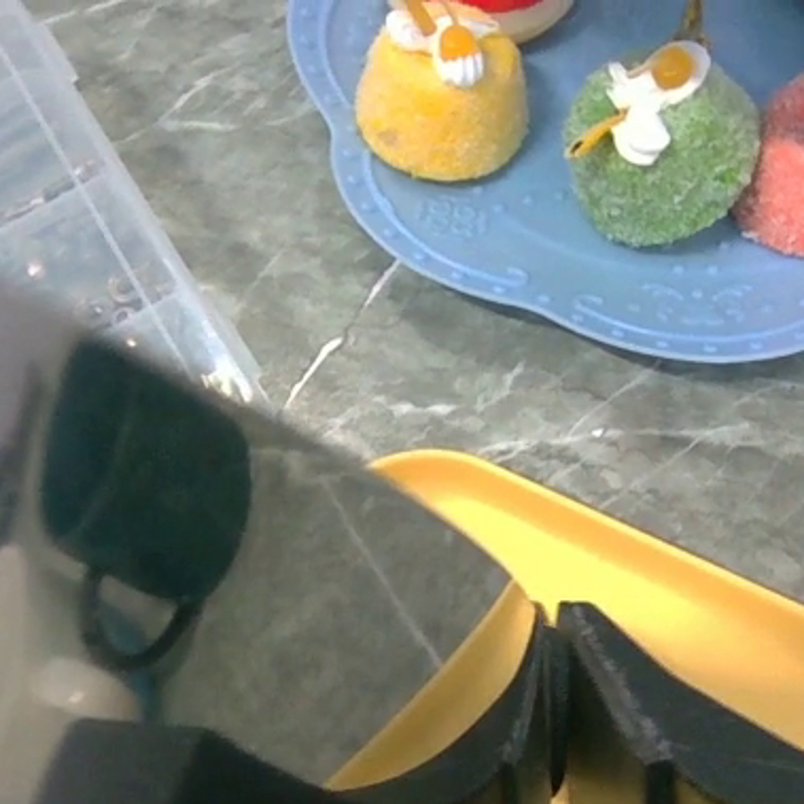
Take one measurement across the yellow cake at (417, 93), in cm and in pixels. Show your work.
Actual size ≈ 5.2 cm
Endpoints: (357, 93), (525, 93)
Size in pixels = 525 - 357 = 168 px
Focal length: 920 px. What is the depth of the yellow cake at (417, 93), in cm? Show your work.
Distance = focal length × actual size / size in pixels = 920 × 5.2 / 168 = 28.5 cm
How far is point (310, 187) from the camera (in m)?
0.307
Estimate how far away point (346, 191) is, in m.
0.293
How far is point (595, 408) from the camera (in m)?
0.265
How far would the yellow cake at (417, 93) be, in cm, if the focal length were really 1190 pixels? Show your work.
Distance = focal length × actual size / size in pixels = 1190 × 5.2 / 168 = 36.8 cm
